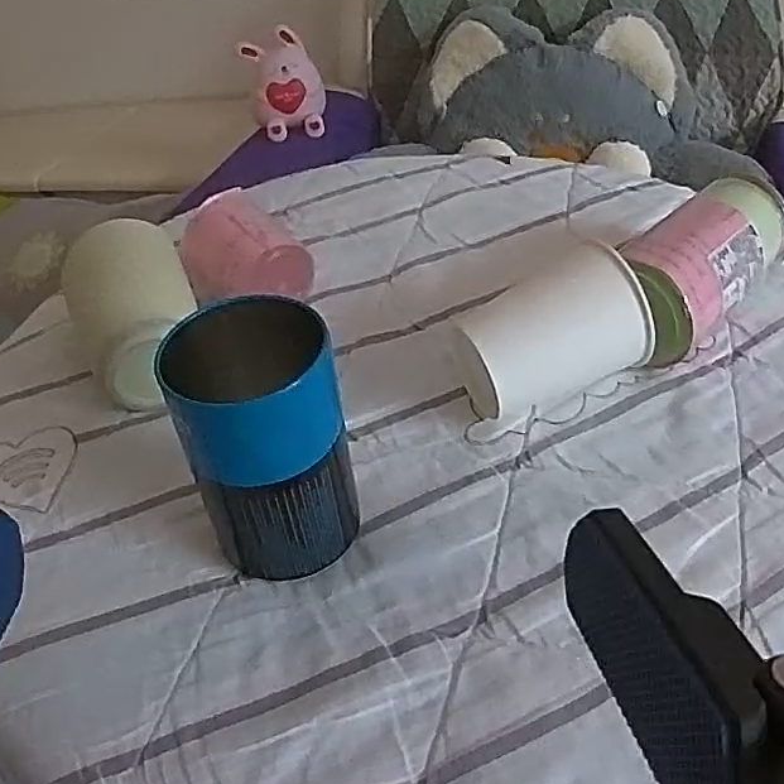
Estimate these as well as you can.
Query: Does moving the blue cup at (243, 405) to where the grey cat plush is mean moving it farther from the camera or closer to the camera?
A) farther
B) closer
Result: A
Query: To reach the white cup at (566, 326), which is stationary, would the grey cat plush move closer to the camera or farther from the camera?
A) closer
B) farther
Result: A
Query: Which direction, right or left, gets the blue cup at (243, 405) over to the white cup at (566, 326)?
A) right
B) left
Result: A
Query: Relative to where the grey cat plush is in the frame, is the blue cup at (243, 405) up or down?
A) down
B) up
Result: A
